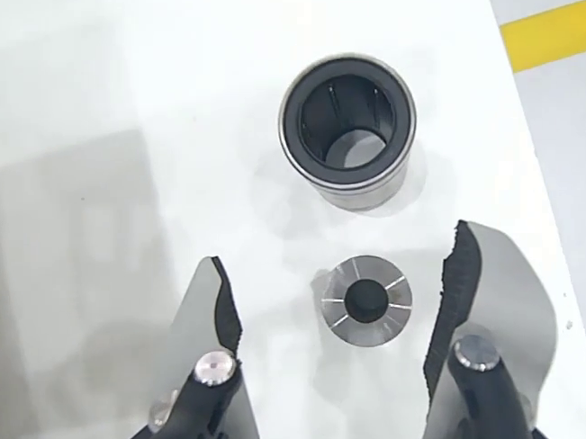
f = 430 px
The small slotted metal collet at pixel (364, 300) measures 1.5 inches across.
The distance between the camera and the large hollow metal sleeve at pixel (348, 130) comes out to 8.4 inches.
The small slotted metal collet at pixel (364, 300) has a depth from the camera of 6.9 inches.
